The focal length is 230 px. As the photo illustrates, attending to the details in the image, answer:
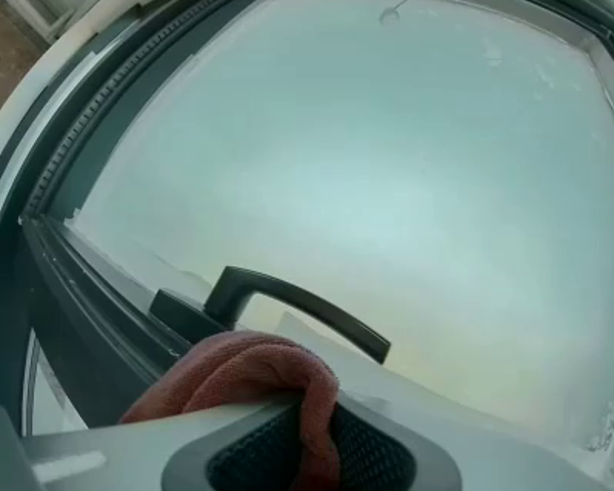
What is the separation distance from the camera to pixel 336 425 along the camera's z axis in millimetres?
79

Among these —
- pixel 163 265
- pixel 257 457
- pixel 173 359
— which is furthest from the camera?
pixel 163 265

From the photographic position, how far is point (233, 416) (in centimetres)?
6.6

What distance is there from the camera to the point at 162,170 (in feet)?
0.914

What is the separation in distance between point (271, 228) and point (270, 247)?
17 mm

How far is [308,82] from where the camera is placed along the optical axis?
0.897ft

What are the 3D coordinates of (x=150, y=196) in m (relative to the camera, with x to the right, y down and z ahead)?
(-0.196, -0.066, 0.267)

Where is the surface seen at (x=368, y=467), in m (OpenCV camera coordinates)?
(0.022, 0.079, 0.060)

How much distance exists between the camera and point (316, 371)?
0.285 ft

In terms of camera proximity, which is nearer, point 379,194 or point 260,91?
point 379,194

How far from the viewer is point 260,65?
319mm

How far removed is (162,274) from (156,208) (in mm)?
89

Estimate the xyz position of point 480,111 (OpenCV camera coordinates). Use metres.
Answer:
(0.187, -0.154, 0.207)

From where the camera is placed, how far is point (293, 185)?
0.217 metres

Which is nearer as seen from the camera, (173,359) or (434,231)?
(173,359)

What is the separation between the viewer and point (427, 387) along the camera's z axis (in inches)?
5.23

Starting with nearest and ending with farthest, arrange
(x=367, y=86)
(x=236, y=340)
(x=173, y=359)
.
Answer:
(x=236, y=340)
(x=173, y=359)
(x=367, y=86)

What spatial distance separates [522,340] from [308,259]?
0.598 feet

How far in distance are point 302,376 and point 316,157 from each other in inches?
7.66

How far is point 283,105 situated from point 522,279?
301mm

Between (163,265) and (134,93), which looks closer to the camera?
(163,265)

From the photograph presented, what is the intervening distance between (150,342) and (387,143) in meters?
0.252

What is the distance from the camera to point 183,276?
208 millimetres
